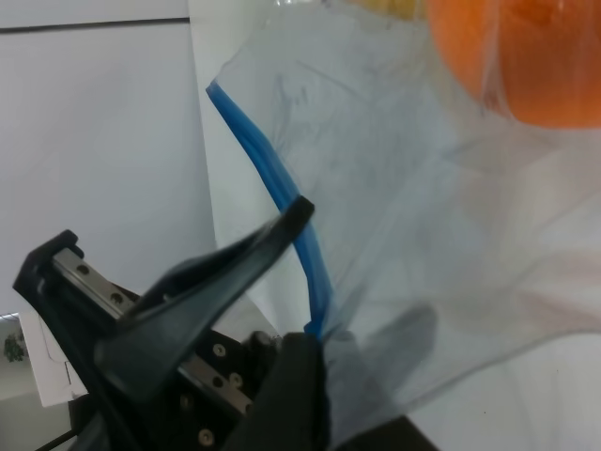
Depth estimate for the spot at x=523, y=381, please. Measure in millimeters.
Depth: 283 millimeters.
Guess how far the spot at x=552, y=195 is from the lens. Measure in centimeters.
I'd estimate 24.3 centimeters.
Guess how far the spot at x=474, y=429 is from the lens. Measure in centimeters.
It's about 32.7 centimeters away.
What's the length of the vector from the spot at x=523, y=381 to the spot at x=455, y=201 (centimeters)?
That's roughly 9.4 centimeters.
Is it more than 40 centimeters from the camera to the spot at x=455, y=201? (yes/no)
No
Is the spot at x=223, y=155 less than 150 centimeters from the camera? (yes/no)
Yes
